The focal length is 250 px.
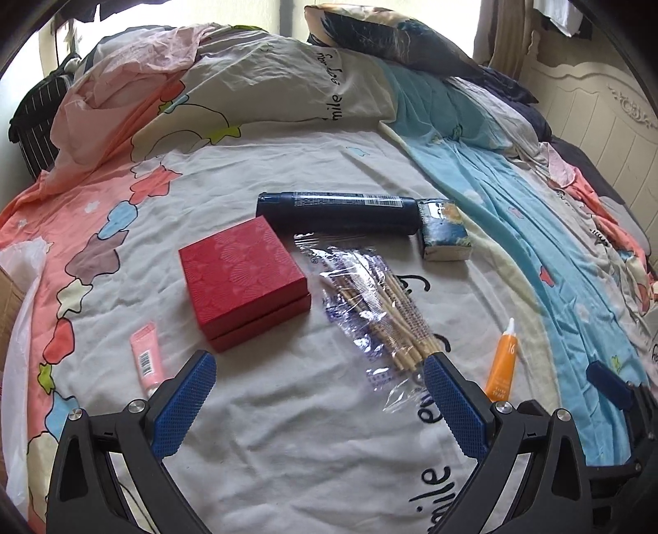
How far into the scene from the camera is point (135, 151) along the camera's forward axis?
313 mm

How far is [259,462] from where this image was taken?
0.11 metres

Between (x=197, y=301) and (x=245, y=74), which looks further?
(x=245, y=74)

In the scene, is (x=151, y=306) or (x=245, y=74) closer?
(x=151, y=306)

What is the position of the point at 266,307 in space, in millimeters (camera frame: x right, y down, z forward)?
(-30, 14, 141)

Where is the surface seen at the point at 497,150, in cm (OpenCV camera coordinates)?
(38.2, -28.2, 38.7)

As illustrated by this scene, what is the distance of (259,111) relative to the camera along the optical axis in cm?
32.0

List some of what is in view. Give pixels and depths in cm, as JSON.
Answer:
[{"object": "bedsheet", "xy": [288, 452], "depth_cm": 11.4}, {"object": "pink tube", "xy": [144, 357], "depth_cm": 12.9}, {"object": "red box", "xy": [243, 279], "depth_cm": 14.0}]

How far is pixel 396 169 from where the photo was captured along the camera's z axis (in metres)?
0.28

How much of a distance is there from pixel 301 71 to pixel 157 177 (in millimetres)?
274

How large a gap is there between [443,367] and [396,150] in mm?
328

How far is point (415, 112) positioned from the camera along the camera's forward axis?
36.0 centimetres

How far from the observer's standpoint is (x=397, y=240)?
0.21 m

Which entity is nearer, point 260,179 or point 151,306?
point 151,306

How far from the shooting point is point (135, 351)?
0.14 meters

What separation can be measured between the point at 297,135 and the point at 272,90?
8.9cm

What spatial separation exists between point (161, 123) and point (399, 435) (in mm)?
488

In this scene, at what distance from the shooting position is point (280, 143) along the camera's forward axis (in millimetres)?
314
